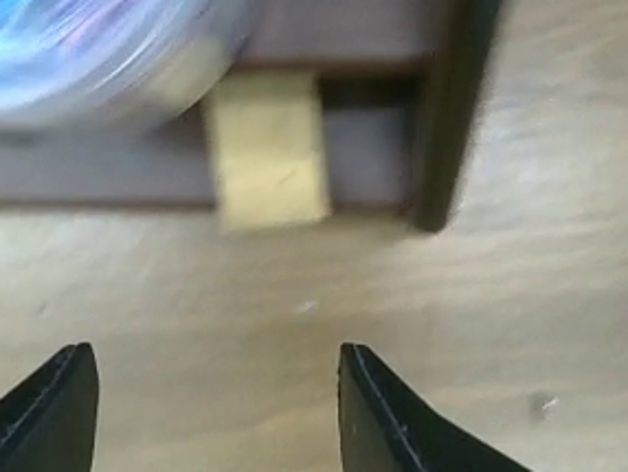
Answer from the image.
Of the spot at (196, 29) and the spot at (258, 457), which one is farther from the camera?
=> the spot at (258, 457)
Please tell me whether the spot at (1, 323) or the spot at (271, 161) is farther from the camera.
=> the spot at (1, 323)
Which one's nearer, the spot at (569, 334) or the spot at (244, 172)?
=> the spot at (244, 172)
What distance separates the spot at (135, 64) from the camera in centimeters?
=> approx. 10.5cm
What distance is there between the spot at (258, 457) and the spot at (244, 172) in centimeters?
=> approx. 9.5cm
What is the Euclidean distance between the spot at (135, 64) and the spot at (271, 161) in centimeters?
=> approx. 7.2cm
